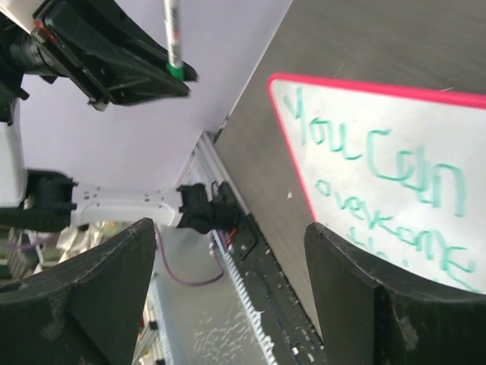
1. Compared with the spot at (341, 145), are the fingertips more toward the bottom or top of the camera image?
bottom
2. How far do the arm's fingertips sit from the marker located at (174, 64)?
about 18.7 cm
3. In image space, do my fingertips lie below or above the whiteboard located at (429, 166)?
below
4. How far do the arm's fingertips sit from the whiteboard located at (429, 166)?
about 16.9 cm
